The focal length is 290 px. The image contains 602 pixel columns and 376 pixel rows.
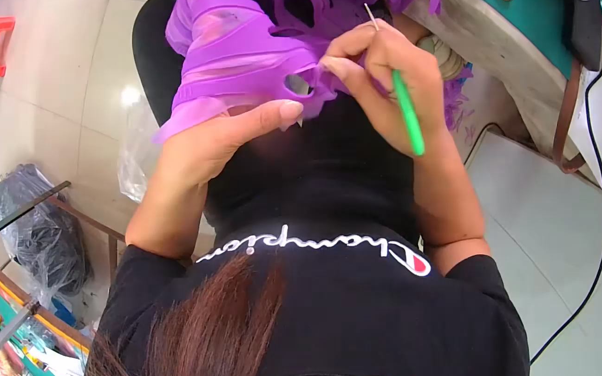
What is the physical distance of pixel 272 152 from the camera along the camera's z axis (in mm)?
425

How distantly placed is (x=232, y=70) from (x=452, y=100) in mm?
824

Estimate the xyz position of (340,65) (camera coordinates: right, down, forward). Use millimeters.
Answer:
(31, -90, 197)

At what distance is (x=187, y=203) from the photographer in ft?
0.812

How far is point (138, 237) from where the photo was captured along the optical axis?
29.2 centimetres

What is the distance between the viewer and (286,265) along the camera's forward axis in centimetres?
23.5

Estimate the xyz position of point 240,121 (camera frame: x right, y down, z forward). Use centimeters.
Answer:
(-4.2, -4.7, 19.3)

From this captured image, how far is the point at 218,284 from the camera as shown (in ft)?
0.683

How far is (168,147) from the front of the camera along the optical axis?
0.194 m

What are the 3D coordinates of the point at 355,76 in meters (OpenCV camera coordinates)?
(0.041, -0.081, 0.195)

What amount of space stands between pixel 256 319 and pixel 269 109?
0.497ft

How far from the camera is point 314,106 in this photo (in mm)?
235

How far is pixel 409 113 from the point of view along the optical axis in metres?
0.186

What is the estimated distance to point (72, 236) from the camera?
1137 mm
